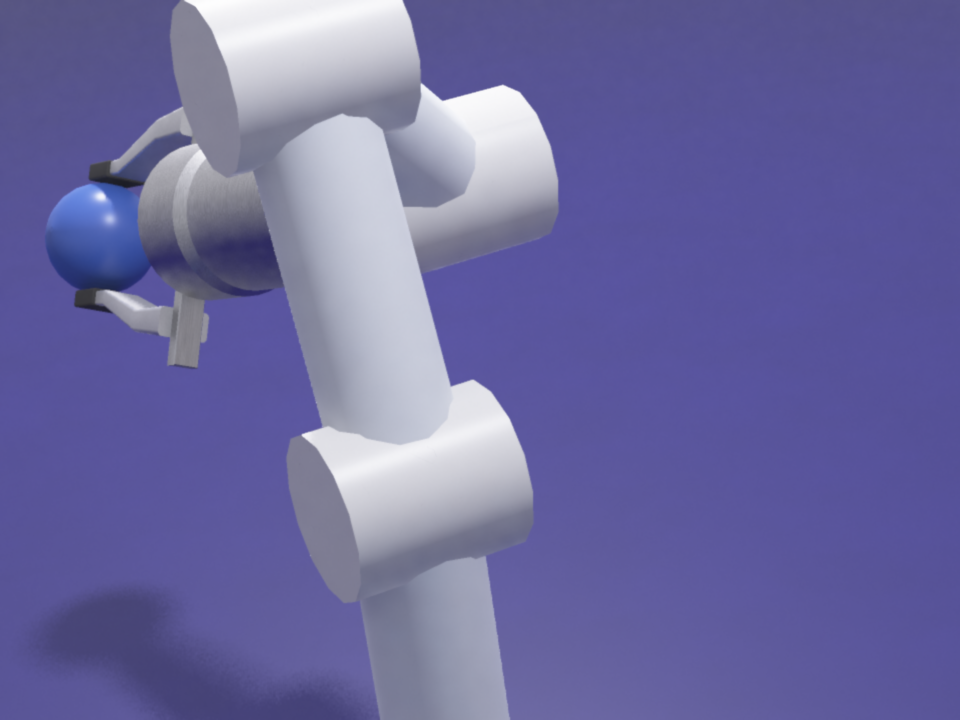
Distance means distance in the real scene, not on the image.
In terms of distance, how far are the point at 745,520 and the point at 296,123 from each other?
0.405 meters

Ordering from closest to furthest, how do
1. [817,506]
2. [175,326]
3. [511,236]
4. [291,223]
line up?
[291,223] < [511,236] < [175,326] < [817,506]

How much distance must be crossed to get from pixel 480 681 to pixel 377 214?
0.166 m

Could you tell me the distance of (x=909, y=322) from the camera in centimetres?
124.2

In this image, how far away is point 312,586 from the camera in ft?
3.435

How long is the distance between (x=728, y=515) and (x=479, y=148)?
0.310 metres

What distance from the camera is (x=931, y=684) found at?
2.954 ft

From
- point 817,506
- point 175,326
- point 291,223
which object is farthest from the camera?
point 817,506

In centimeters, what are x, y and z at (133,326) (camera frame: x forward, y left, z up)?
(99.2, 15.3, 1.5)

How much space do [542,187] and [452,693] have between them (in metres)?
0.187

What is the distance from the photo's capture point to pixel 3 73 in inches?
80.45

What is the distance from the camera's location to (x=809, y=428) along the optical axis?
1.134 metres

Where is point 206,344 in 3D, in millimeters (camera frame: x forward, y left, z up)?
(1351, 164, 9)

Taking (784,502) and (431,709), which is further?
(784,502)

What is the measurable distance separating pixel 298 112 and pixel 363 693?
319 millimetres

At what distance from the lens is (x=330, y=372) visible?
0.741 metres

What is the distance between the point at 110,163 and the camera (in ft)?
3.394

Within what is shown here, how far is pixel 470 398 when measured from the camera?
0.757 m

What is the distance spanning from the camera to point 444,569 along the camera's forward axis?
0.753 m

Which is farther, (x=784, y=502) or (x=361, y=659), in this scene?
(x=784, y=502)

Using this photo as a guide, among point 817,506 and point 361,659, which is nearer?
point 361,659

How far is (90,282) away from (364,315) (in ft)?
1.096

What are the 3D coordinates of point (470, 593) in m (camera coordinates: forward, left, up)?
(0.763, 0.003, -0.079)
